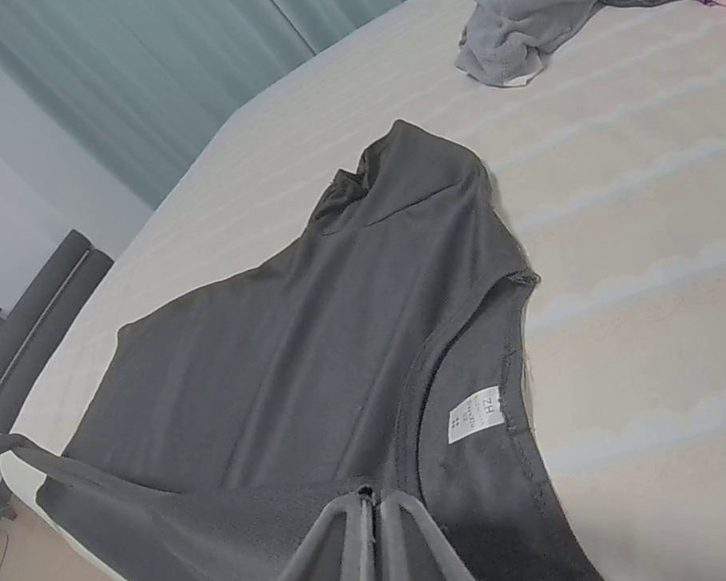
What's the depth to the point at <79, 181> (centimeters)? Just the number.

223.3

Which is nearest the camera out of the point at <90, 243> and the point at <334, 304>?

point at <334, 304>

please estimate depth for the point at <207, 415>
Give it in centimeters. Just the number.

33.0

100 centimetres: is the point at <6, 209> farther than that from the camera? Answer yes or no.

Yes.

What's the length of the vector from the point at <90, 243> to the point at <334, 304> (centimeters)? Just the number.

253.8

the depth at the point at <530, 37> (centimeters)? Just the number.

36.3

